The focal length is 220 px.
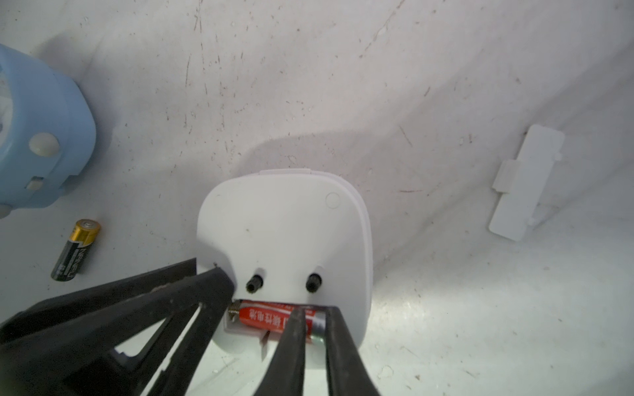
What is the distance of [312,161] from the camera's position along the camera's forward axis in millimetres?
142

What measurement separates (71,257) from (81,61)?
145mm

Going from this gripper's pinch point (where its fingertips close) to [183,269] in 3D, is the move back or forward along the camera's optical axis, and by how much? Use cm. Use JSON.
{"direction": "forward", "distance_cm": 3.0}

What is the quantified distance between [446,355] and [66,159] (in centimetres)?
27.0

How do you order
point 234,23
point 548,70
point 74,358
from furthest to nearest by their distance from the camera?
point 234,23 → point 548,70 → point 74,358

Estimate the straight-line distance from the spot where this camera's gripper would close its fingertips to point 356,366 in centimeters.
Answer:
3.4

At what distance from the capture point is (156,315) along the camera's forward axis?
0.283 ft

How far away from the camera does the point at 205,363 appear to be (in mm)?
162

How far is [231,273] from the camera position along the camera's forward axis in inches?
4.47

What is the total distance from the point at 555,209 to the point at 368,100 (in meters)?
0.114

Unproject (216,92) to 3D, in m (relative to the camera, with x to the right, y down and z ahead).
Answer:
(-0.067, -0.066, 0.155)

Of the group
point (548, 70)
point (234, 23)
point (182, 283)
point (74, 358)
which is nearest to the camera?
point (74, 358)

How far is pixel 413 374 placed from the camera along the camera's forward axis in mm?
133

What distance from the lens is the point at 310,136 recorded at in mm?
142

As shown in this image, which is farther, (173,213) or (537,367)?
(173,213)

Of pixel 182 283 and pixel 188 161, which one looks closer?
pixel 182 283

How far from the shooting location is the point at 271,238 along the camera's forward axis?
10.7cm

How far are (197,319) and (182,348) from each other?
0.011 m

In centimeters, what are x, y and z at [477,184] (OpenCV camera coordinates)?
(9.2, -0.5, 12.5)

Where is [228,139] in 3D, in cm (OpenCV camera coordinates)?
(-5.8, -3.5, 15.4)

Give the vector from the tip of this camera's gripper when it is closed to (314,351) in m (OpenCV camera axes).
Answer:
(0.000, 0.015, 0.004)

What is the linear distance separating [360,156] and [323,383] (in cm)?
14.0

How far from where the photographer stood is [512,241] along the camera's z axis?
12.2 centimetres

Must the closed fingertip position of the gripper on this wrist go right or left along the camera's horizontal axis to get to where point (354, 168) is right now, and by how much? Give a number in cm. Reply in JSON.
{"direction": "right", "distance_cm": 2.5}

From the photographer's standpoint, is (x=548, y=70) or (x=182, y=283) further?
(x=548, y=70)

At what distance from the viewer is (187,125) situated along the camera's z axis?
0.160 metres

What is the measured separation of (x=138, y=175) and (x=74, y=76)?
0.321ft
